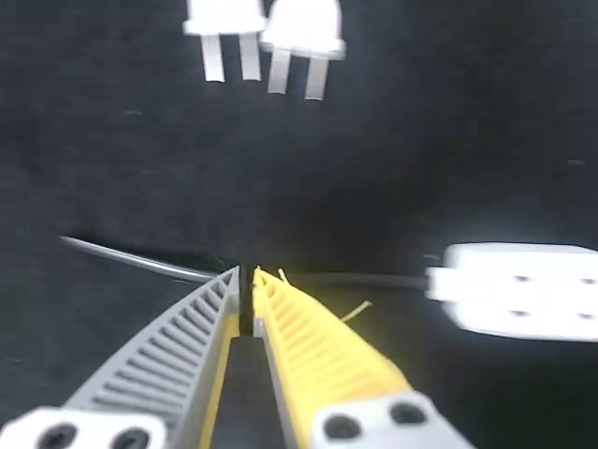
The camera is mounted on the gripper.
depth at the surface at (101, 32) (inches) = 5.7
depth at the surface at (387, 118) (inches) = 5.9
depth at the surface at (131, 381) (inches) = 3.1
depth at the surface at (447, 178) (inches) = 6.0
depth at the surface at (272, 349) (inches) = 3.8
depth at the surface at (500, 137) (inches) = 5.9
